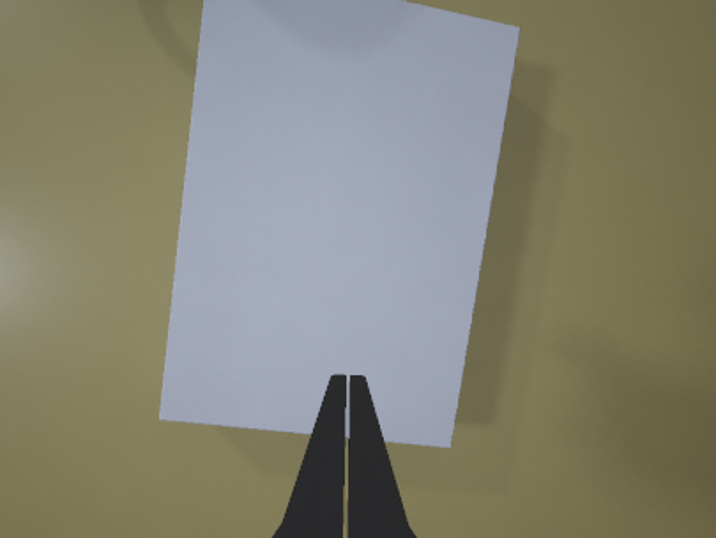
How far is the spot at (x=414, y=335) from where the picture was taken?
Answer: Its depth is about 21.5 centimeters.
What margin of depth does the spot at (x=525, y=349) have over the spot at (x=373, y=190)?
Answer: The spot at (x=525, y=349) sits 5.6 centimeters further back.
is the camera less than 10 centimeters away from the box @ (x=333, y=204)
Answer: Nope
Give the depth of the spot at (x=492, y=301) relative to the camera.
Answer: The spot at (x=492, y=301) sits about 26.8 centimeters away.
camera to the spot at (x=43, y=301) distance pls
Answer: About 23.0 centimeters from the camera.
Checking: how far is the spot at (x=68, y=135) from my camera right now?
Answer: I'd say 23.6 centimeters.
